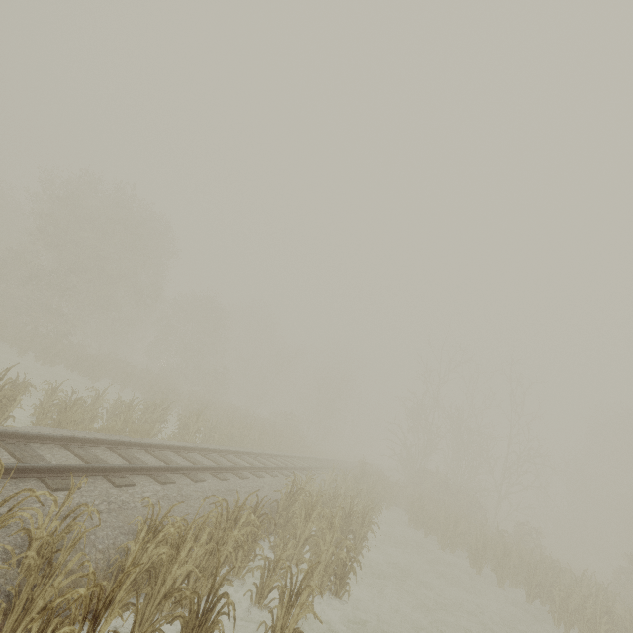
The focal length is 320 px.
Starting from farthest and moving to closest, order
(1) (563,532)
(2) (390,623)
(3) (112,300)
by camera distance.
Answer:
(1) (563,532)
(3) (112,300)
(2) (390,623)

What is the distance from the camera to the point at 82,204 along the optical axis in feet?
81.1

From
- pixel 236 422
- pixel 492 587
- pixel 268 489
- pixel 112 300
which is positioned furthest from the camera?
pixel 112 300

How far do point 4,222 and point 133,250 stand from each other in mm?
17763

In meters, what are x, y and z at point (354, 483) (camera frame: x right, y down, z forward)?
(2.00, 8.75, 16.61)

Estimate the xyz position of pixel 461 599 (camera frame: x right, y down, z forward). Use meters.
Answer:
(4.92, 9.62, 10.74)

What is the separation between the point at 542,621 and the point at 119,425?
16.9 meters

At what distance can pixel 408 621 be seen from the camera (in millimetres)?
8086

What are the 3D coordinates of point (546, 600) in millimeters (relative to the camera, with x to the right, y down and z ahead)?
(9457, 11694, 13016)

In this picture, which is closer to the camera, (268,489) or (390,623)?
(390,623)

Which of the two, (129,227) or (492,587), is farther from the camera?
(129,227)

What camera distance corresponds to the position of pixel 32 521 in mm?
3408

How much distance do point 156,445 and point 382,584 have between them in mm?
8009

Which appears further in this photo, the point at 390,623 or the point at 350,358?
the point at 350,358

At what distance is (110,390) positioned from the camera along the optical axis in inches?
858

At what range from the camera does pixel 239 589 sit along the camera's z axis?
662 centimetres

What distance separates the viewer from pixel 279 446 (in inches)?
885

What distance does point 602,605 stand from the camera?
37.7 feet

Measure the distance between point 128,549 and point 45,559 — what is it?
1058 millimetres

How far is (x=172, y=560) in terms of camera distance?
4.39 m

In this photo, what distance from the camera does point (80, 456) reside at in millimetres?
6844
